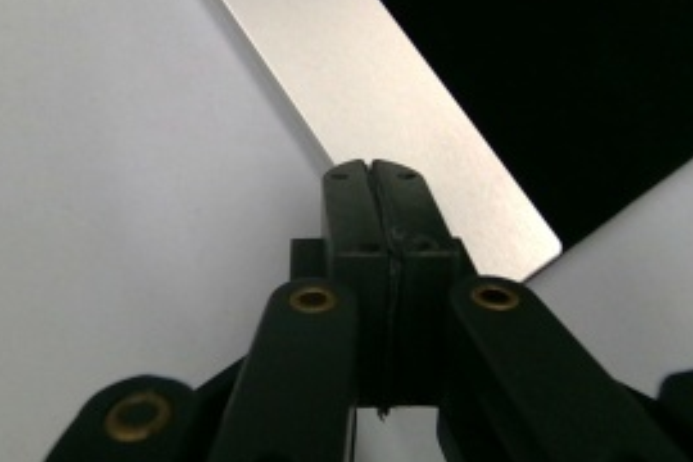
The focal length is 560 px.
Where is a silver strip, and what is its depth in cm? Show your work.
Pixel: (378, 109)
Edges: (290, 97), (392, 19)
Apparent size = sqrt((392 - 290)^2 + (97 - 19)^2) = 128 px
Actual size ≈ 3.0 cm
Depth = focal length * actual size / apparent size = 560 * 3.0 / 128 = 13.1 cm
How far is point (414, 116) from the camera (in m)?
0.124
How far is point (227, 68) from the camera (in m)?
0.125
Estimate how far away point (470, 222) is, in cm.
10.3
